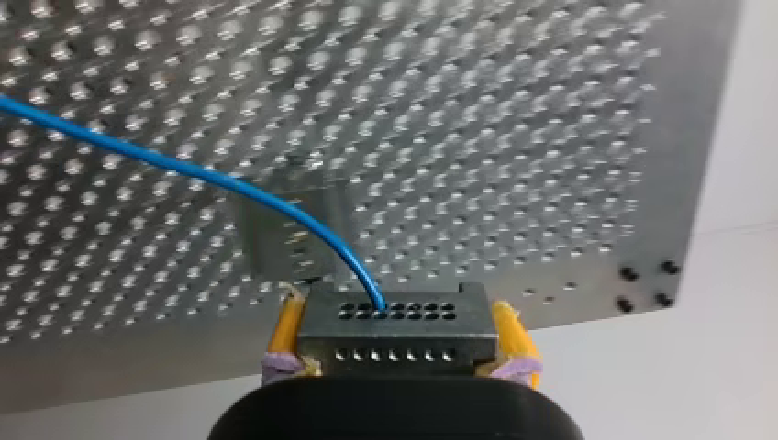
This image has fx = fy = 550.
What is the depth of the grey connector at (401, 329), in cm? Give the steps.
Physical size ≈ 4.0 cm
Endpoints: (298, 329), (496, 329)
Size in the image = 496 − 298 = 198 px
Depth = focal length × physical size / size in the image = 550 × 4.0 / 198 = 11.1 cm
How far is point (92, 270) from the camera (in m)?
0.34
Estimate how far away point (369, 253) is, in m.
0.35
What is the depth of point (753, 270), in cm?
41.5
